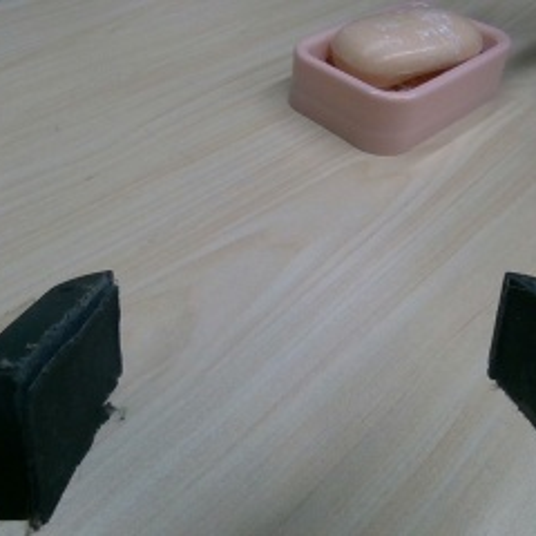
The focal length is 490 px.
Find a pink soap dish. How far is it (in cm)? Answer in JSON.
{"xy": [383, 119], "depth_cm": 25.7}
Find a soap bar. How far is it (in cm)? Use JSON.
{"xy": [403, 43], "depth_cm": 26.5}
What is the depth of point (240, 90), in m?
0.31
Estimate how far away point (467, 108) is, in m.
0.29
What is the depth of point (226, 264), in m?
0.22
